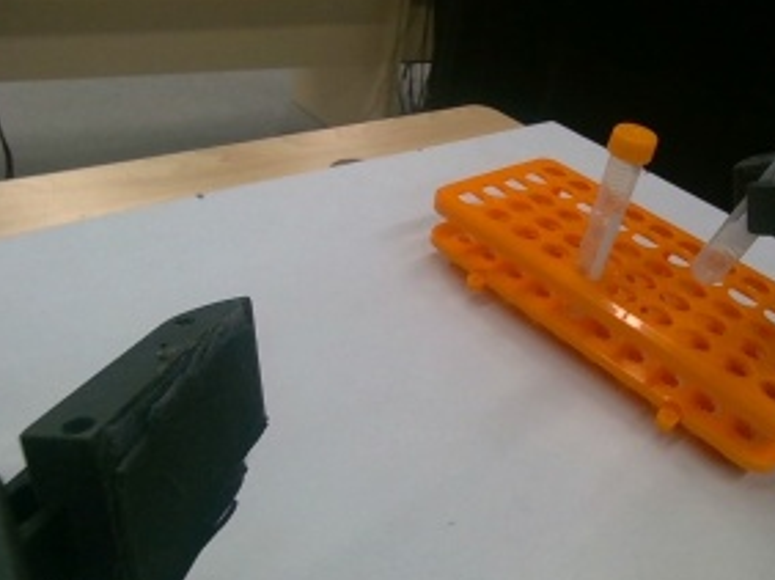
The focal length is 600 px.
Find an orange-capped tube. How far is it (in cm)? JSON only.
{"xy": [633, 141], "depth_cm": 27.3}
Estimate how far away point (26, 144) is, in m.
1.680
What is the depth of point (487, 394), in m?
0.311
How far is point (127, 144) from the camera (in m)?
1.793
